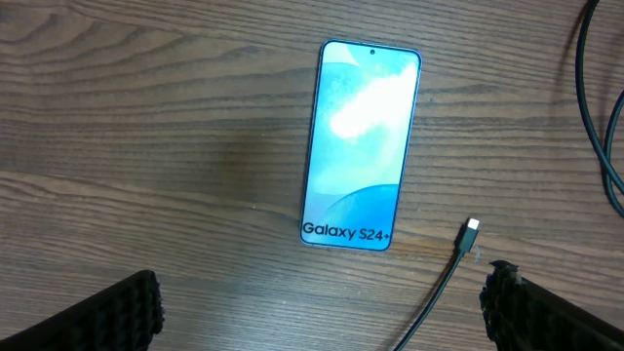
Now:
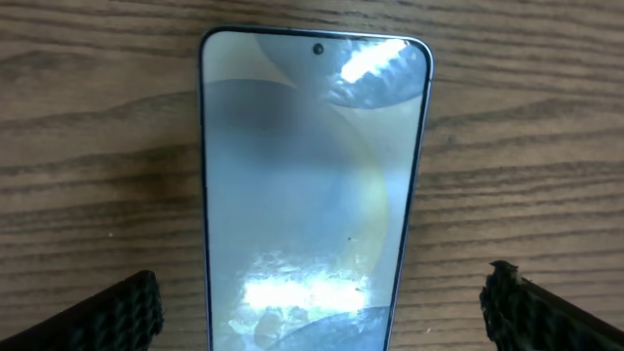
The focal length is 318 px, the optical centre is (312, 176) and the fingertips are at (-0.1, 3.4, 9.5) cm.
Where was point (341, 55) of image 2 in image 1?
[382, 55]
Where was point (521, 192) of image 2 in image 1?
[467, 131]
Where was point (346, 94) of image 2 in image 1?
[383, 72]
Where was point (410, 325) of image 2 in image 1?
[409, 204]
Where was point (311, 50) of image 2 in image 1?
[369, 52]
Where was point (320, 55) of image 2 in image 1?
[373, 54]
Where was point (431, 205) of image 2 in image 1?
[421, 133]
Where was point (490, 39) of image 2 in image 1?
[449, 54]
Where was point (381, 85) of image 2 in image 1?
[399, 69]
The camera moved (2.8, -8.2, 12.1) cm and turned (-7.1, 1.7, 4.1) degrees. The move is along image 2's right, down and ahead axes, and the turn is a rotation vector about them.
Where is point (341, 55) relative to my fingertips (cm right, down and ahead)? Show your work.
Same point in image 1: (382, 55)
Lens distortion: small
Corrected for the turn = (382, 55) rotated by (7.1, -1.7, -4.1) degrees = (365, 4)
Shift in y = 4 - 55 = -51 px
Pixels from centre = 4 - 176 = -172 px
Depth = (focal length * move down - pixels from centre * move ahead) / shift = (318 * (-8.2) - (-172) * 12.1) / (-51) = (-2607.6 - (-2081.2)) / (-51) = -526.4 / (-51) = 10.3 cm
Right of the camera = (x - centre x) * depth / focal length = (341 - 312) * 10.3 / 318 = 0.9 cm
Down from the camera = (y - centre y) * depth / focal length = (55 - 176) * 10.3 / 318 = -3.9 cm
Offset = (right, down, depth) - fingertips = (0.9, -3.9, 10.3) - (-0.1, 3.4, 9.5) = (1.0, -7.3, 0.8) cm
Between the fingers? no
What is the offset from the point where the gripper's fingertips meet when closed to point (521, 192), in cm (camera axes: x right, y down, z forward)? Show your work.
Same point in image 1: (467, 131)
Lens distortion: small
Corrected for the turn = (467, 131) rotated by (7.1, -1.7, -4.1) degrees = (455, 80)
Shift in y = 80 - 192 = -112 px
Pixels from centre = 80 - 176 = -96 px
Depth = (focal length * move down - pixels from centre * move ahead) / shift = (318 * (-8.2) - (-96) * 12.1) / (-112) = (-2607.6 - (-1161.6)) / (-112) = -1446 / (-112) = 12.9 cm
Right of the camera = (x - centre x) * depth / focal length = (521 - 312) * 12.9 / 318 = 8.5 cm
Down from the camera = (y - centre y) * depth / focal length = (192 - 176) * 12.9 / 318 = 0.6 cm
Offset = (right, down, depth) - fingertips = (8.5, 0.6, 12.9) - (-0.1, 3.4, 9.5) = (8.6, -2.8, 3.4) cm
Between the fingers? no
